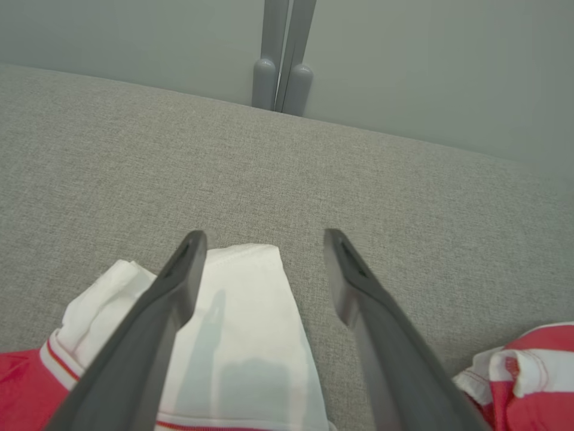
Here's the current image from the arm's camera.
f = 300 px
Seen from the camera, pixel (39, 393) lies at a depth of thirteen centimetres.
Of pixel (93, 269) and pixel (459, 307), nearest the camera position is pixel (93, 269).
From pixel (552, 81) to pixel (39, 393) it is seventy centimetres.
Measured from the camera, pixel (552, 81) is forty-eight centimetres away.
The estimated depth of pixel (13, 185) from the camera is nineteen centimetres.
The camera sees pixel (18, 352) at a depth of fourteen centimetres.
